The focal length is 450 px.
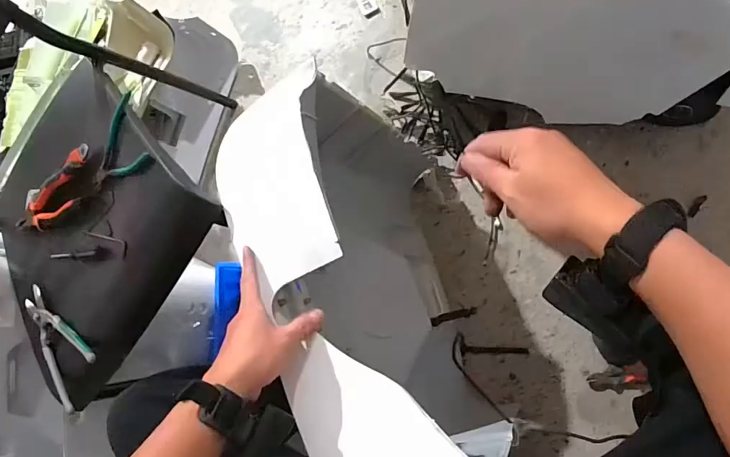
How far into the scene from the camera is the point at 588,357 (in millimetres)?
688

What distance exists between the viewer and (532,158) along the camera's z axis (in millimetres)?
277

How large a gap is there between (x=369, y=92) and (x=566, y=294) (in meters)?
0.73

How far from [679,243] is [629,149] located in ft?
1.97

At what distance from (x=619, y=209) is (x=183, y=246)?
1.433 ft

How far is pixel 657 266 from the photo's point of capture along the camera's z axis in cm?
21.5

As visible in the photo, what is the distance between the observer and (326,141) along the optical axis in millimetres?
608

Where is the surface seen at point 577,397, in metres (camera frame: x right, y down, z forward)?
(0.367, 0.295, 0.676)

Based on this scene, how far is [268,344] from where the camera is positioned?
374mm

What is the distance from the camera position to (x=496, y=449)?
0.47 metres

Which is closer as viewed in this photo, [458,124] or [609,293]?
[609,293]

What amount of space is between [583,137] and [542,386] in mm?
452

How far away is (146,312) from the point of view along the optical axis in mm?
486

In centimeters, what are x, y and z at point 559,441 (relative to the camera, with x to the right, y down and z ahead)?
(33.8, 37.5, 67.0)

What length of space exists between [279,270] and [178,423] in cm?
19.2

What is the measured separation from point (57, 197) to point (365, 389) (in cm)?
56.5

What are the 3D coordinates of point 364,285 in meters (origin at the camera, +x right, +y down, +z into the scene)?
(-0.001, 0.079, 0.623)

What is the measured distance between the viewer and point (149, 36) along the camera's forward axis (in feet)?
2.83

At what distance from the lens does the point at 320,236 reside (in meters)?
0.45
